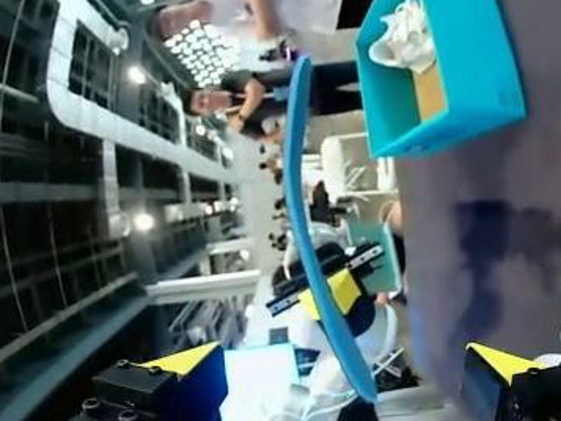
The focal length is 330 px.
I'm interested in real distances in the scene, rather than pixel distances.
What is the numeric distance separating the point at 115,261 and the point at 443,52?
229.21 inches

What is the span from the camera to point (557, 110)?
0.296 m

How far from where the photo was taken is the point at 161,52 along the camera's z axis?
6257 mm

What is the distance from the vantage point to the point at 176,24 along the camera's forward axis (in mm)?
1317

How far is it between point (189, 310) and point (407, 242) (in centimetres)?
630.4

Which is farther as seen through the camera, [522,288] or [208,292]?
[208,292]

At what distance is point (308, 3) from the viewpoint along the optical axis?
52.37 inches

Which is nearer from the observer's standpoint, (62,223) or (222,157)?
(62,223)

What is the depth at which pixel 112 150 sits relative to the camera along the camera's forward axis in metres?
5.195

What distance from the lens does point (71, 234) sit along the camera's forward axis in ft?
13.863

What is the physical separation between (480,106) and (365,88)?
1.282 ft

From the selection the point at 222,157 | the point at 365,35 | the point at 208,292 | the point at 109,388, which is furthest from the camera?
the point at 222,157

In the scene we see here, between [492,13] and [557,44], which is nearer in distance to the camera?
[557,44]

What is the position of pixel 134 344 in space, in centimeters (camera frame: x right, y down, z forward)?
(-256.0, 216.5, 488.0)

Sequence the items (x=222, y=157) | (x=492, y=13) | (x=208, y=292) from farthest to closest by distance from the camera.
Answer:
(x=222, y=157) > (x=208, y=292) > (x=492, y=13)

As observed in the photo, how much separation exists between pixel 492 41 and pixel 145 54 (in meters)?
7.123

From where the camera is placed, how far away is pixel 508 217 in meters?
0.437

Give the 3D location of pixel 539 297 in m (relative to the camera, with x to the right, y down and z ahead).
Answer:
(0.375, 0.127, 0.363)

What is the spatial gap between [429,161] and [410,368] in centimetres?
328.8

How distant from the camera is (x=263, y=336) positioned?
17.753 ft

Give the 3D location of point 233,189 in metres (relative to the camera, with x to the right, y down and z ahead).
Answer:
(-1.110, -0.496, 7.692)

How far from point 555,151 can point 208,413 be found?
18.04 inches

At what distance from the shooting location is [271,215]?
680.2 cm
